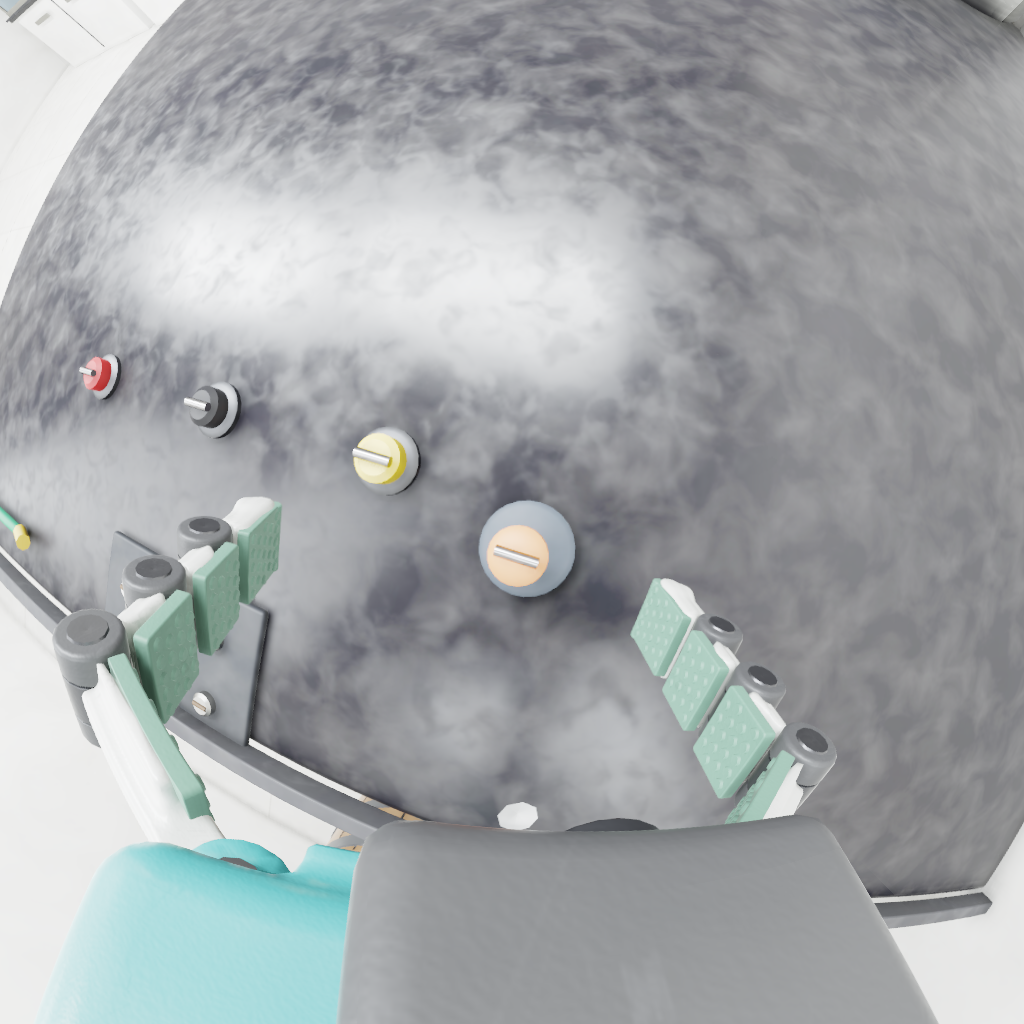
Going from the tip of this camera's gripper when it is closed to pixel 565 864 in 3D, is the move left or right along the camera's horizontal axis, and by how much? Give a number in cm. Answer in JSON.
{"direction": "right", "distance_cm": 1.6}

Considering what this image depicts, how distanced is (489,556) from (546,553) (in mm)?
33

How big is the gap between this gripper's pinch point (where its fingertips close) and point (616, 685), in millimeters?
243

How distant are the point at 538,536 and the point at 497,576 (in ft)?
0.111

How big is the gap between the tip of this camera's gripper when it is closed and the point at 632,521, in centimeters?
22.0

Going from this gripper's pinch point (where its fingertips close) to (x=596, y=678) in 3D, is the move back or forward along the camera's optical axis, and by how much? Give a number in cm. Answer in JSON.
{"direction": "forward", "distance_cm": 19.9}

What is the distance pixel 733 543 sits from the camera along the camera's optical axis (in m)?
0.335

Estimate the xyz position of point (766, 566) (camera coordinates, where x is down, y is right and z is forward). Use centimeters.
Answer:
(4.0, 18.8, 33.1)

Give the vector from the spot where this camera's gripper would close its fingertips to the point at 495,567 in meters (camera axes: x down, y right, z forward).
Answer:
(0.013, 0.004, 0.138)

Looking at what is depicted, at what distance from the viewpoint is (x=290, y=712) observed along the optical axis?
37.8 centimetres

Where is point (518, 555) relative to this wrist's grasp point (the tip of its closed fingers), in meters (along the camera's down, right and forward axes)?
(0.006, 0.017, 0.132)

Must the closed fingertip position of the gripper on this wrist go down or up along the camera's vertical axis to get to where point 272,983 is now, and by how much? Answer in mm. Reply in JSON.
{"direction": "down", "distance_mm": 16}

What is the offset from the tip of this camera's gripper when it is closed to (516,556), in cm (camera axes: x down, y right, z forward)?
(0.6, 1.6, 13.2)

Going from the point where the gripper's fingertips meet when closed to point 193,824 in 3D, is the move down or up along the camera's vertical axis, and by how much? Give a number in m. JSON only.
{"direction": "down", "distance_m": 0.023}

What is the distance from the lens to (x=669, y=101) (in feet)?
1.106

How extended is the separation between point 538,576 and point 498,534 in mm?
34

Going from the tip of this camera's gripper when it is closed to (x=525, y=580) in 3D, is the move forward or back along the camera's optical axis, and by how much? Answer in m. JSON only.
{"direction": "forward", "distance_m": 0.137}

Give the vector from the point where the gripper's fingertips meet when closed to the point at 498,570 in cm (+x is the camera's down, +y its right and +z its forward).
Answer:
(1.5, 0.6, 13.7)

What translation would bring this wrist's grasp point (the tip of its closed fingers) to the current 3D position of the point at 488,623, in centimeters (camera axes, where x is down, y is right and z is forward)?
(6.3, -0.4, 20.9)

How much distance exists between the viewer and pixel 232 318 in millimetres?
387
